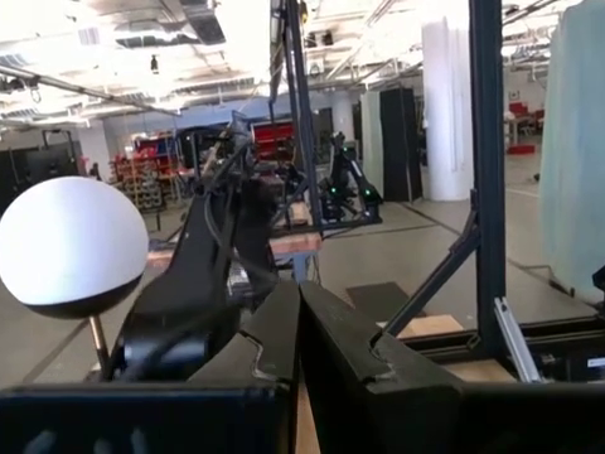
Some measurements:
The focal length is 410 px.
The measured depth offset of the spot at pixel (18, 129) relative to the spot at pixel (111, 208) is 4.17 m.
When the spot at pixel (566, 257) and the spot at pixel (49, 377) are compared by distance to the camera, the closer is the spot at pixel (49, 377).
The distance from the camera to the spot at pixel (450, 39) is 4.71 m.
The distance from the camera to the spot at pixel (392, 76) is 5.36 m.
